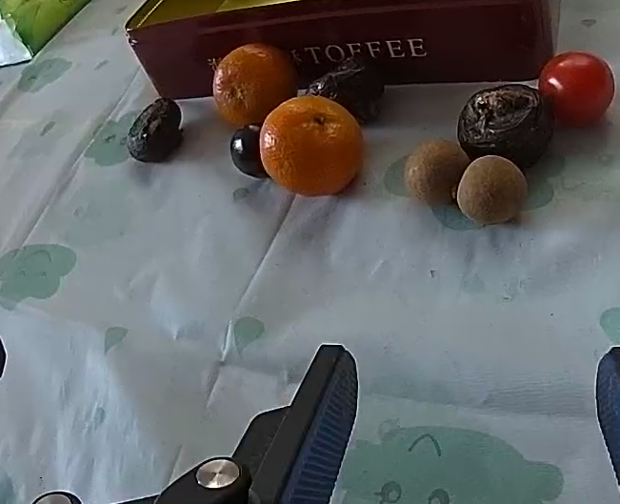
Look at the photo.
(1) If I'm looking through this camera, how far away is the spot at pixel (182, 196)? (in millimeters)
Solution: 277
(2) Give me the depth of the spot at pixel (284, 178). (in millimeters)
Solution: 229
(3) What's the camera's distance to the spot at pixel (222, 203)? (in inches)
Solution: 10.4
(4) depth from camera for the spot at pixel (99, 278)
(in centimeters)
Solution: 26.7
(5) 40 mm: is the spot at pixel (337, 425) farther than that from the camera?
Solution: yep
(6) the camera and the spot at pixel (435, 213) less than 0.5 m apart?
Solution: yep
